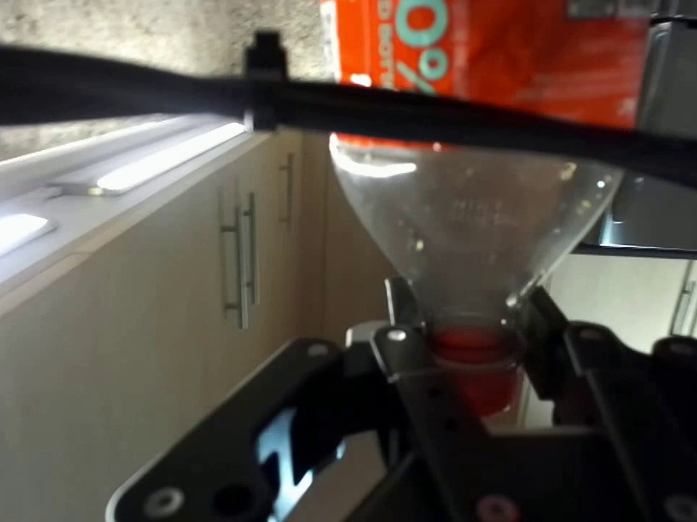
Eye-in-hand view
What is the distance between the camera and point (326, 244)? Round it.
About 1.78 m.

I need to know which is nearer the camera, point (48, 346) or point (6, 183).
Point (48, 346).

please estimate depth for point (571, 76)
Round it.
About 0.10 m.

For this image, is point (186, 219) less than 1.5 m away from the camera? Write 1 for yes and 0 for no.
1

What distance is point (35, 232) from the camera at? Round it.
About 0.62 m.

distance camera point (483, 492)
Round it.
About 0.07 m.

